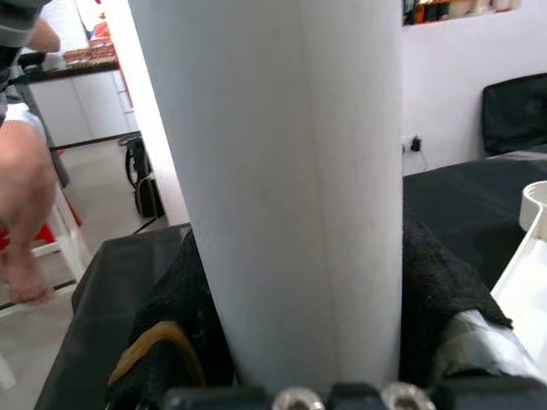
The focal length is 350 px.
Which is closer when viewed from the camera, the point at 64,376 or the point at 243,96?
the point at 243,96

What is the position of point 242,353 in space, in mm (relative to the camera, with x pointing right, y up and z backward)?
(-5, -26, -60)

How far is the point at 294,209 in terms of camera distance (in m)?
0.058

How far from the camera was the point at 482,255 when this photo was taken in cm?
35.4

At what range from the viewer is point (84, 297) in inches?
13.65

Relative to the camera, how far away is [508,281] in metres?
0.282

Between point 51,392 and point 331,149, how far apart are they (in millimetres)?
299

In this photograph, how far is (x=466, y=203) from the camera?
0.455m

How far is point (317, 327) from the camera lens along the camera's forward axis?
0.181 ft

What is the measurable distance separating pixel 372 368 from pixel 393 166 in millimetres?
36

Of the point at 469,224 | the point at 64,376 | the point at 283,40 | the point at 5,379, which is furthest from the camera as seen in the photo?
the point at 5,379

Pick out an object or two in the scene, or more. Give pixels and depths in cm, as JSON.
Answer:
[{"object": "leg", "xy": [279, 173], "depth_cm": 5.6}]

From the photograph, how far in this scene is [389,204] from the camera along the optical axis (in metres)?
0.060

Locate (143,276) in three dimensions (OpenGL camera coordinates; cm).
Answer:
(-13.4, -7.4, -36.2)

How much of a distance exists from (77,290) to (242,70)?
412mm

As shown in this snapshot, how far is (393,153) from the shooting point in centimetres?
6.3

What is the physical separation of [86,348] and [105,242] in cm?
18.1

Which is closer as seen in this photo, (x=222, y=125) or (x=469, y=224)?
(x=222, y=125)
